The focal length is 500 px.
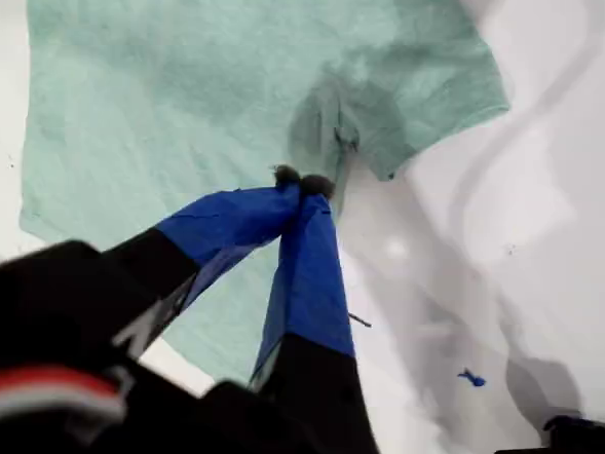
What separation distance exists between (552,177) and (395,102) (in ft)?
0.265

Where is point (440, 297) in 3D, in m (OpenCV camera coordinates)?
(0.074, 0.038, 0.273)

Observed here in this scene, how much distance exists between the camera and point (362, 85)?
25.0cm

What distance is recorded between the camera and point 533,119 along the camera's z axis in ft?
0.775

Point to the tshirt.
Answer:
(202, 103)

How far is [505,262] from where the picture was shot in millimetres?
256

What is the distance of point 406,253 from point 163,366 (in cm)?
24.1

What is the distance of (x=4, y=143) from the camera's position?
40.2 centimetres

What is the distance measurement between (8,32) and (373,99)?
28.4cm

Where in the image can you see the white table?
(541, 237)

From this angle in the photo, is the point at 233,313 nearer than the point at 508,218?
No

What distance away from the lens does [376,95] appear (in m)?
0.249

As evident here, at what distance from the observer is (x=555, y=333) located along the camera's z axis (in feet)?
0.858

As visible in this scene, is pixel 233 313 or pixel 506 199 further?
pixel 233 313

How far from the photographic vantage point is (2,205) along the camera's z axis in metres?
0.431

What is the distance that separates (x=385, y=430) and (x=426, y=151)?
17.6 centimetres

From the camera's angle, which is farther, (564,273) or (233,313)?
(233,313)

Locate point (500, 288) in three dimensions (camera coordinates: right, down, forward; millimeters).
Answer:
(101, 31, 261)

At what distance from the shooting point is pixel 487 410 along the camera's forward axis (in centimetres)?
28.6
